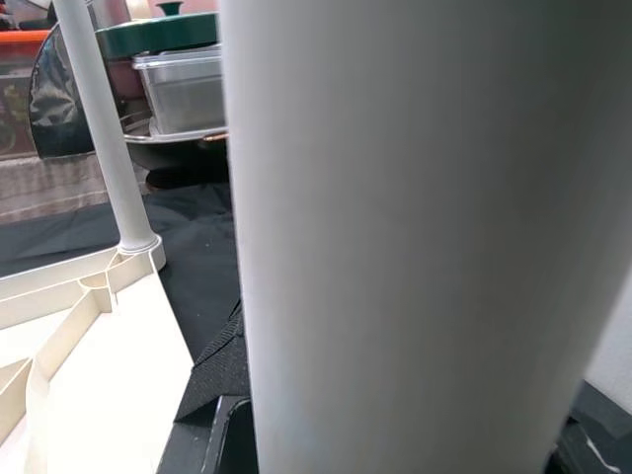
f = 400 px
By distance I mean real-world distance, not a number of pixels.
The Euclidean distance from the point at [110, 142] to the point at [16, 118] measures 612 mm.
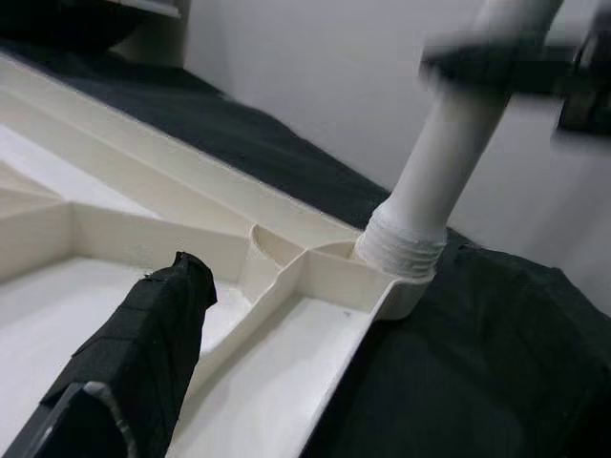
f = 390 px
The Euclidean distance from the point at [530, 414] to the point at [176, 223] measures 203 mm.
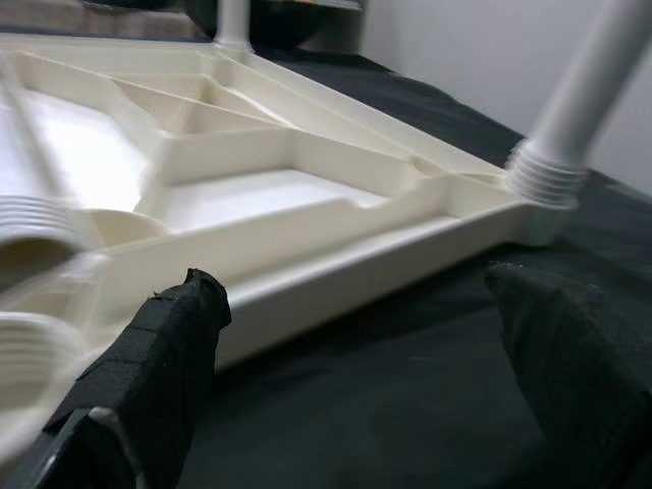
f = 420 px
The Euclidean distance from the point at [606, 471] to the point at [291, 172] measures 301 mm.
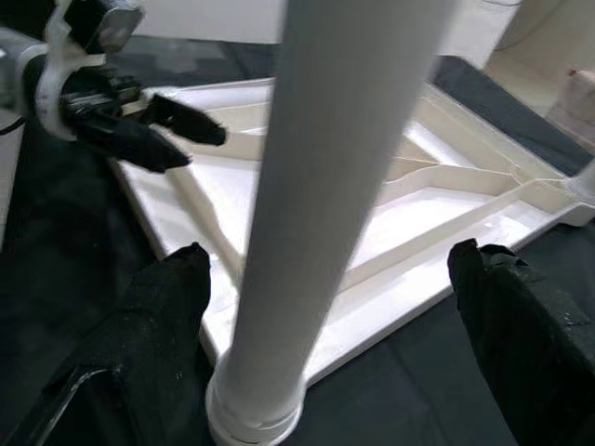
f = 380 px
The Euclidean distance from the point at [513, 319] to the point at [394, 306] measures 243 mm.
